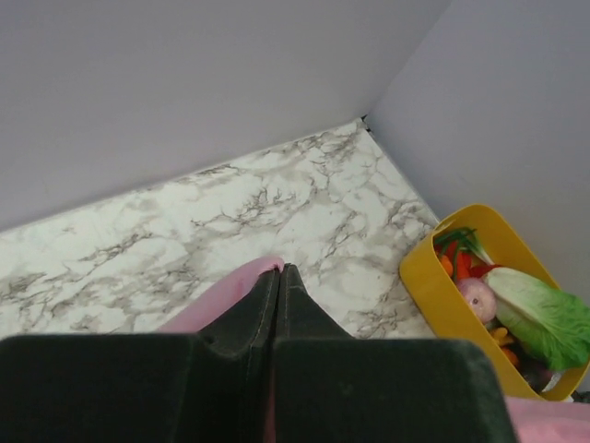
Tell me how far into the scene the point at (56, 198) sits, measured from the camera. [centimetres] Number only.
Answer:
48.1
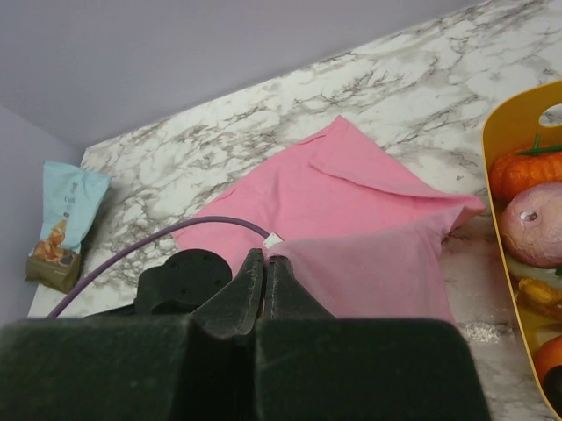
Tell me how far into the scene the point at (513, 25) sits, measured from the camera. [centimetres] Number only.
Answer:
50.6
